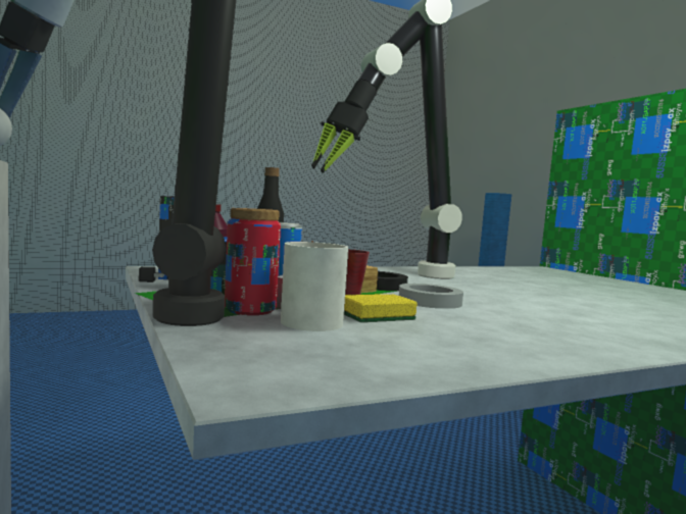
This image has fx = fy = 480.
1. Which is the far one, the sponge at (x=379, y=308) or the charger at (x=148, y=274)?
the charger
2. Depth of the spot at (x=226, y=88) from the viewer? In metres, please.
around 0.598 m
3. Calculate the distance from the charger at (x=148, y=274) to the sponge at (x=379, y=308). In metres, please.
around 0.444 m
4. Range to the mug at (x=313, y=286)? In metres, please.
around 0.613 m
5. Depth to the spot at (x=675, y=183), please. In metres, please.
around 1.308 m
